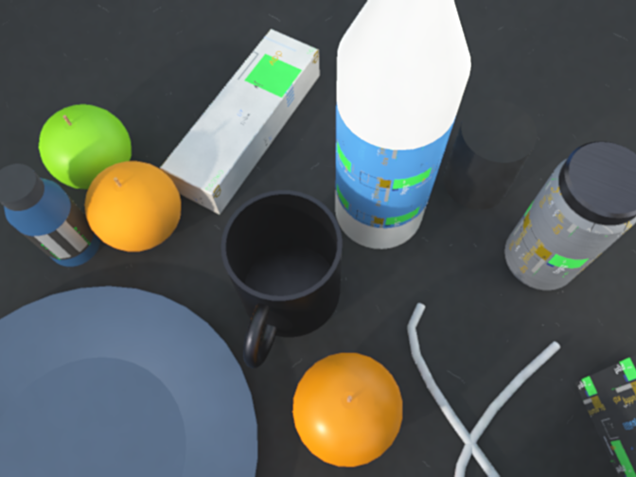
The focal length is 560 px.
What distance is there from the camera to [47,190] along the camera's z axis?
16.01 inches

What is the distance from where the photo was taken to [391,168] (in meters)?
0.357

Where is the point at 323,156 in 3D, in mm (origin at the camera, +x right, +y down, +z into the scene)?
(5, -75, 513)

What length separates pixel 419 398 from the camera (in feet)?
1.384

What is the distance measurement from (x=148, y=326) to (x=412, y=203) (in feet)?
0.728

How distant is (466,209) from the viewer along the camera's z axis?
1.598ft

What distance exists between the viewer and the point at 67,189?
19.84 inches

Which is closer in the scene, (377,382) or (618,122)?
(377,382)

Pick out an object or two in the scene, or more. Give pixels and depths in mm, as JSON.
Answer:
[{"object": "mug", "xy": [283, 263], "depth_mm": 466}, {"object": "jar", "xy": [578, 214], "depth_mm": 348}, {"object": "box", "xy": [242, 121], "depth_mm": 486}, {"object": "bottle", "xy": [44, 215], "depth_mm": 406}]

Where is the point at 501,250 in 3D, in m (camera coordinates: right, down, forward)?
(0.155, 0.010, 0.470)

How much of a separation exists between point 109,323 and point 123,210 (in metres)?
0.089

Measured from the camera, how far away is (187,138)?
0.480 metres

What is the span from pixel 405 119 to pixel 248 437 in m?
0.244

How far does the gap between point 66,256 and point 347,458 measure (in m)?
0.270

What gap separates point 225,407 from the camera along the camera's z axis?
0.410m

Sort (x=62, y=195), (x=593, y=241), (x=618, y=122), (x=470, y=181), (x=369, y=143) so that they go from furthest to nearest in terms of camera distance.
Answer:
(x=618, y=122)
(x=470, y=181)
(x=62, y=195)
(x=593, y=241)
(x=369, y=143)

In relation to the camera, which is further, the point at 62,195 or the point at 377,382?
the point at 62,195

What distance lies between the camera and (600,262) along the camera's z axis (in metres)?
0.464
